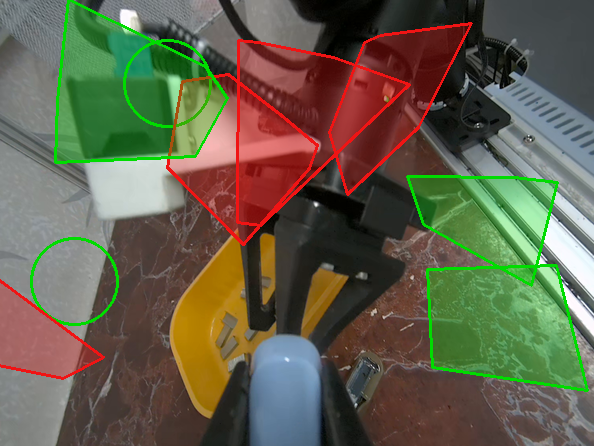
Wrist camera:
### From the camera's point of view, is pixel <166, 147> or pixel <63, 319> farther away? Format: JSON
{"result": "pixel <63, 319>"}

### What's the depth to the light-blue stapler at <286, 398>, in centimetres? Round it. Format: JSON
{"result_cm": 8}

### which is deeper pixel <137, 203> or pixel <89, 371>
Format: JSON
{"result": "pixel <89, 371>"}

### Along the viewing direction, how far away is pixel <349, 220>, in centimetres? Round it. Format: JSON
{"result_cm": 12}

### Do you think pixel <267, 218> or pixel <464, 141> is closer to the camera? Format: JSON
{"result": "pixel <267, 218>"}

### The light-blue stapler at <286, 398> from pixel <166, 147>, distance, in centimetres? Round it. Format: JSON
{"result_cm": 9}

